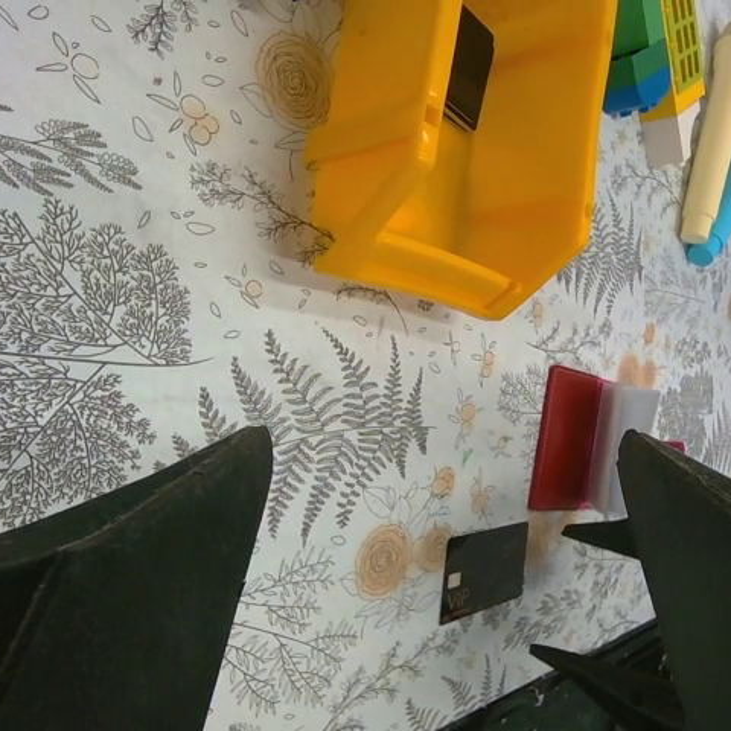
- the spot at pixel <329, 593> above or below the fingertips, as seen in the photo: below
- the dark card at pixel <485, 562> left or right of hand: right
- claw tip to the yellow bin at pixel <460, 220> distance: 8 inches
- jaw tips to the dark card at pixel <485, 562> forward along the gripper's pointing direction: 3 inches
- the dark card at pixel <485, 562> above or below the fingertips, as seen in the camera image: below
